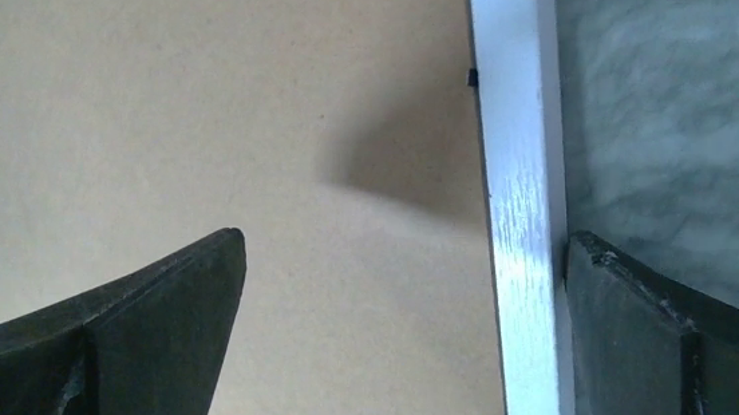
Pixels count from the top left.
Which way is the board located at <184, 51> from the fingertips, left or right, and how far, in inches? 3.0 inches left.
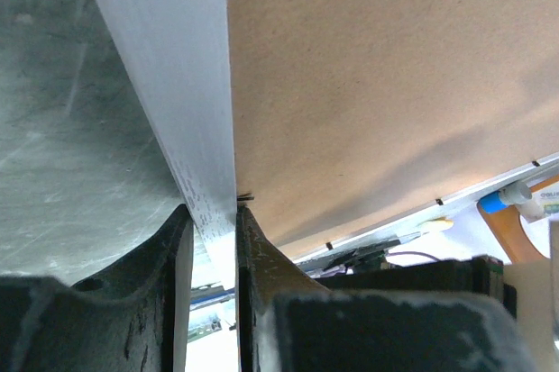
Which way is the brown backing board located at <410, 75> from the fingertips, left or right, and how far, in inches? 2.0 inches right.
